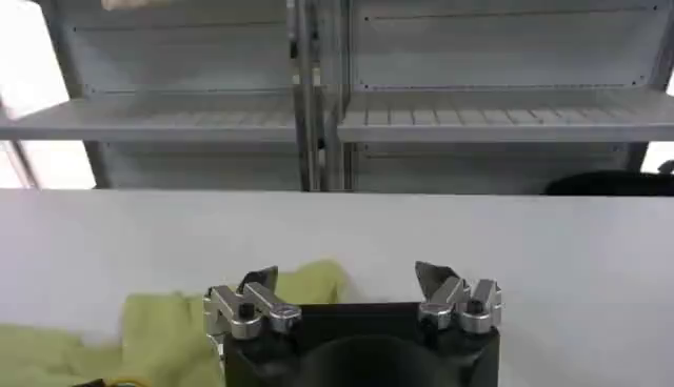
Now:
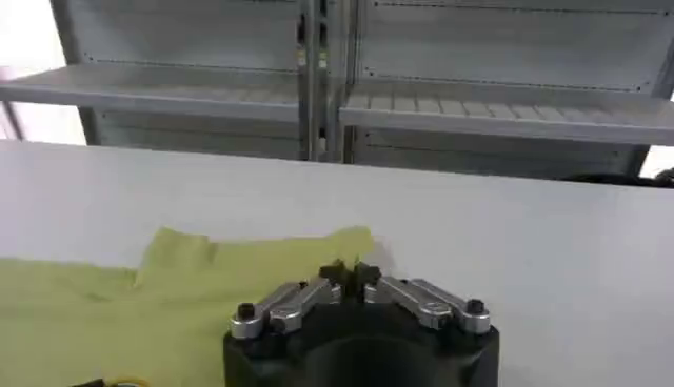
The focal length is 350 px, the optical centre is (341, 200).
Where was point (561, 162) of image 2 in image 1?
[563, 161]
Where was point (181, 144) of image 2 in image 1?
[185, 168]
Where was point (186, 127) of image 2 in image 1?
[189, 151]
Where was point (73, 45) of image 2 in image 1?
[75, 80]
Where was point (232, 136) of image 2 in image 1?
[234, 156]
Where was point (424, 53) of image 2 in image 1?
[418, 63]
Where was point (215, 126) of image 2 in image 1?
[217, 148]
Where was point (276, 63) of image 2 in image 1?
[272, 83]
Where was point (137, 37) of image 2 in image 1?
[136, 67]
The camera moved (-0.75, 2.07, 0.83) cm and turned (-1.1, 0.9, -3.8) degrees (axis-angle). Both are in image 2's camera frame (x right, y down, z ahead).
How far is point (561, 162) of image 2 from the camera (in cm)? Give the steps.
Match in image 1: (563, 161)
Lens distortion: small
Without the rotation = (563, 161) rotated by (1.1, -0.9, 3.8) degrees = (558, 169)
Parallax in y = 169 − 162 = 7 px, too small to triangulate
Depth by eye ≈ 113.1 cm
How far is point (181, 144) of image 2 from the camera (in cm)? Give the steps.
Match in image 1: (185, 168)
Lens distortion: small
Without the rotation = (185, 168) rotated by (1.1, -0.9, 3.8) degrees = (181, 150)
Parallax in y = 150 − 144 = 6 px, too small to triangulate
Depth by eye ≈ 129.7 cm
